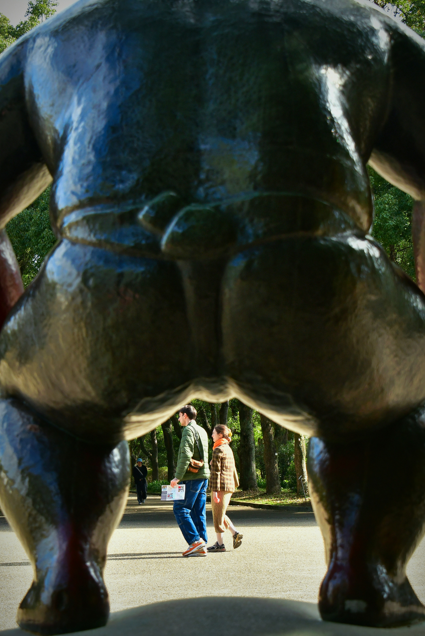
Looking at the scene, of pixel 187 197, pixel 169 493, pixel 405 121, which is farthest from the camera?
pixel 169 493

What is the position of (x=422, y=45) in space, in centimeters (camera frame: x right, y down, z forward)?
(51, -67, 163)

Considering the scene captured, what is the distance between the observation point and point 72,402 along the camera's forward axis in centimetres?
142

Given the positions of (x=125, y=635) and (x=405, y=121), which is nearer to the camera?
(x=125, y=635)

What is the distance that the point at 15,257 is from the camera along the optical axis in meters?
1.82

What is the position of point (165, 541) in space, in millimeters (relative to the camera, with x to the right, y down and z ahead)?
(-632, 3001, 8935)

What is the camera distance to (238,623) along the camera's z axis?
4.76 ft

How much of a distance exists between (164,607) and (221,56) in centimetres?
126

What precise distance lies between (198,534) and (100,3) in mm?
6524

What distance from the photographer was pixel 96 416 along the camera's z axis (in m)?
1.43

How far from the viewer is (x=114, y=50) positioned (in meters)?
1.45

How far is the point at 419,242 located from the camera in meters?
1.79

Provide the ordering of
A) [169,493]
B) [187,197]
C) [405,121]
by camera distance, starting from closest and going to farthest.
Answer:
[187,197], [405,121], [169,493]

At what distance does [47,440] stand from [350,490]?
701 millimetres

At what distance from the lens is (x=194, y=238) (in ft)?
4.25

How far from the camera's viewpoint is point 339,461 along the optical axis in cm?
156

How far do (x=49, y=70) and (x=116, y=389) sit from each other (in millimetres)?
767

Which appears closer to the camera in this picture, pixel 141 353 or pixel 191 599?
pixel 141 353

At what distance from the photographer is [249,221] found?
130cm

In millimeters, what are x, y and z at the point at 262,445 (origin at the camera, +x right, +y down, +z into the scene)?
(2949, 7461, 39062)

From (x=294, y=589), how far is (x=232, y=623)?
3.97 metres

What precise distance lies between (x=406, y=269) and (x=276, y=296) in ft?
40.6

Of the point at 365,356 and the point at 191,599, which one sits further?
the point at 191,599
